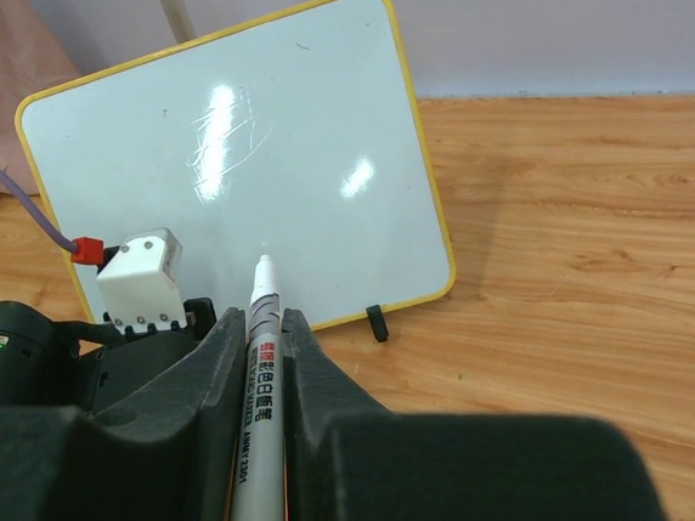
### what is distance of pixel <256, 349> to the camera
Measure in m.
Around 0.128 meters.

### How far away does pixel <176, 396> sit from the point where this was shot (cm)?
Depth: 8.3 centimeters.

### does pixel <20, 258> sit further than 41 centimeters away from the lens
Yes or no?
Yes.

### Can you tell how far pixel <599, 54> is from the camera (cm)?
It's roughly 68.4 centimeters from the lens.

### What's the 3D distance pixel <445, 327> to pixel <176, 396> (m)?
Roughly 0.438 meters in a straight line.

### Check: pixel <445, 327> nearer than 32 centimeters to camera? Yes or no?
No.

